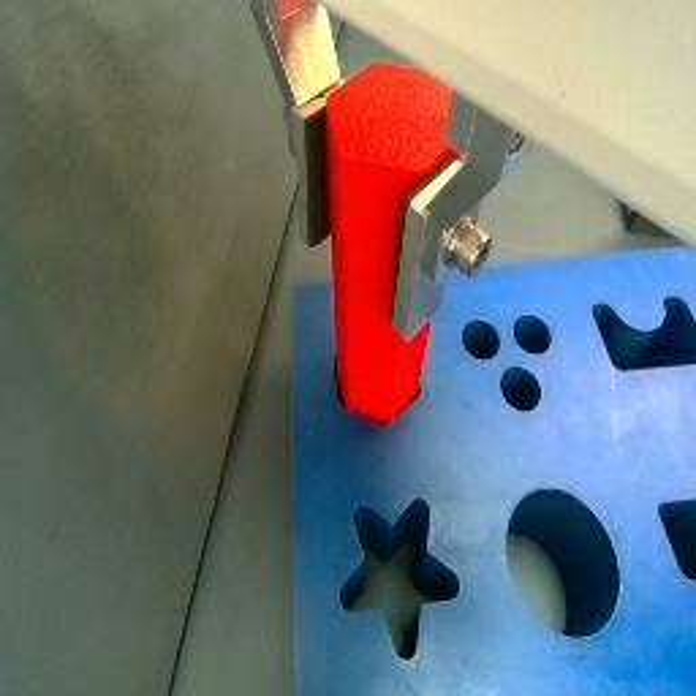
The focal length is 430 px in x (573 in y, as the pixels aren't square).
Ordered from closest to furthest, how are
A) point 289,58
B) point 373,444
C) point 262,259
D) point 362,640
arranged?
point 289,58, point 362,640, point 373,444, point 262,259

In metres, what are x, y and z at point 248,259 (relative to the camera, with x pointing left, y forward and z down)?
(0.061, 0.285, -0.046)

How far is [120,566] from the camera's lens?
191 millimetres

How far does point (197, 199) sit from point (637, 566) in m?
0.266

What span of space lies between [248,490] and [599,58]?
22.0 cm

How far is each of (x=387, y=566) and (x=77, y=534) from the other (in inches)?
5.61

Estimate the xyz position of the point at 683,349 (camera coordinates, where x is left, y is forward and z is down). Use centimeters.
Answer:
(-18.6, 22.8, -0.1)

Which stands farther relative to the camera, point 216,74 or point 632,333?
point 216,74

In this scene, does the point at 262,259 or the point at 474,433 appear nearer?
the point at 474,433

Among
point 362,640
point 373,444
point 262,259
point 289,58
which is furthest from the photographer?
point 262,259

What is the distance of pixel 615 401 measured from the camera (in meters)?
0.202

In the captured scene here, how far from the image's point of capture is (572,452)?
0.629ft

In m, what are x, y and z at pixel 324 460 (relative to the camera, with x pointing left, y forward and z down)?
(0.007, 0.194, 0.038)

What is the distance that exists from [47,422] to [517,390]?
22.1 centimetres

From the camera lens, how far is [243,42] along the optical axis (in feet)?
1.062

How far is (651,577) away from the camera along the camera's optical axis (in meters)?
0.169

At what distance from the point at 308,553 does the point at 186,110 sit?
0.219 meters

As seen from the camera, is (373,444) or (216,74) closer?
(373,444)

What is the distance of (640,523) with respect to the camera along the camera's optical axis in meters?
0.178

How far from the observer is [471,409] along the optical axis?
0.203 m

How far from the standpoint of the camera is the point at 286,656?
205 millimetres

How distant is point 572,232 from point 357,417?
222 mm

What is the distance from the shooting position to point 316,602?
6.66 inches
